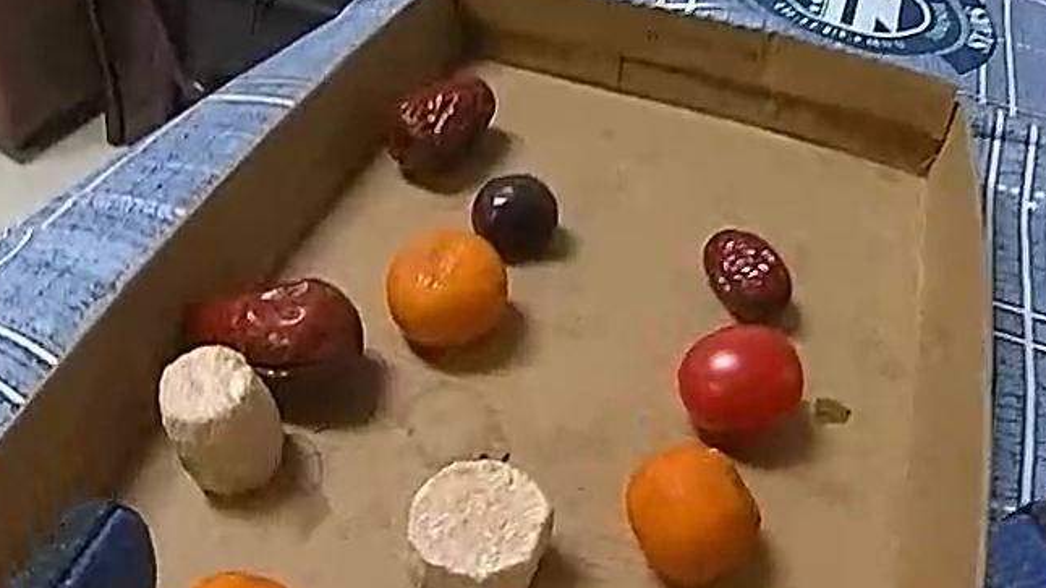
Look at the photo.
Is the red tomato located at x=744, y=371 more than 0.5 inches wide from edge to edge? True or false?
True

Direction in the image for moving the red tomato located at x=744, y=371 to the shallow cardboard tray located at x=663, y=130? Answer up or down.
Up

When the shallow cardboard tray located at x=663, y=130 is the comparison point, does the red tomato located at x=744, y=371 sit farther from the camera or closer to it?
Closer

